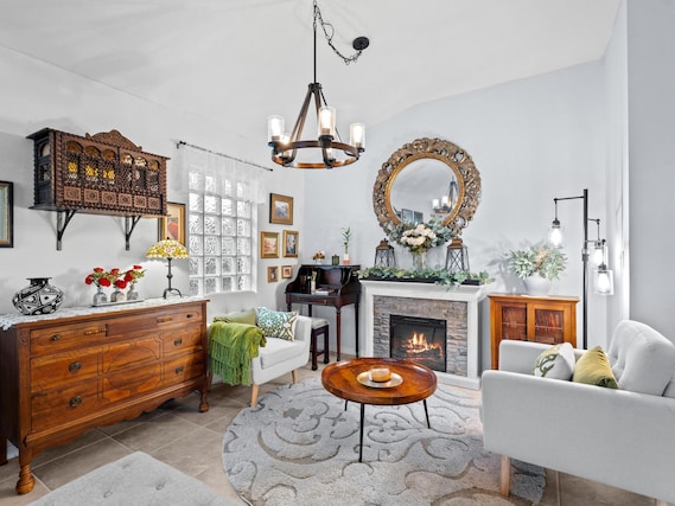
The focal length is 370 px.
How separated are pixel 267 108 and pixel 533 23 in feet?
8.10

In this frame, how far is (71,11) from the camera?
2238 millimetres

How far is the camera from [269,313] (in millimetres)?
3905

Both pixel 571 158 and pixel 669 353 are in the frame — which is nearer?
pixel 669 353

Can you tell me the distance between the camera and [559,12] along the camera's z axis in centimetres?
286

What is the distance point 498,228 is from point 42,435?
4.18 metres

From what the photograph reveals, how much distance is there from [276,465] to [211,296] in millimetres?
1975

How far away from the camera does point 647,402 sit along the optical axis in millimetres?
1697

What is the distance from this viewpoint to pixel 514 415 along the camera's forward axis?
6.51 feet

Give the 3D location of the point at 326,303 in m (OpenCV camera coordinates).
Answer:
(-0.13, 0.60, 4.31)

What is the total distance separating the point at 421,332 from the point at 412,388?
5.57 feet

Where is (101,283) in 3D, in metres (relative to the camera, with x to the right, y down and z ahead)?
(-1.73, 0.23, 2.65)

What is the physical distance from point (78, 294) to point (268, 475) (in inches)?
77.8

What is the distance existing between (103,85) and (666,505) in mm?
4425

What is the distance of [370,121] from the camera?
4.62m

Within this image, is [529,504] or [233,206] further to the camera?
[233,206]

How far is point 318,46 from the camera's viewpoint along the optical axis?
307 centimetres

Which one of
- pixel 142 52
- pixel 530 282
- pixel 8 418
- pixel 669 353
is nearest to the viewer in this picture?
pixel 669 353

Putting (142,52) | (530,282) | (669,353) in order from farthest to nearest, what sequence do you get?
(530,282), (142,52), (669,353)

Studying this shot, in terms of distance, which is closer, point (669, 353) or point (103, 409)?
point (669, 353)

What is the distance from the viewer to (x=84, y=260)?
2837mm

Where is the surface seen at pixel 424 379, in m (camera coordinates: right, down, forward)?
(0.62, 0.91, 2.65)

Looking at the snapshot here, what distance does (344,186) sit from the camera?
4.91 meters
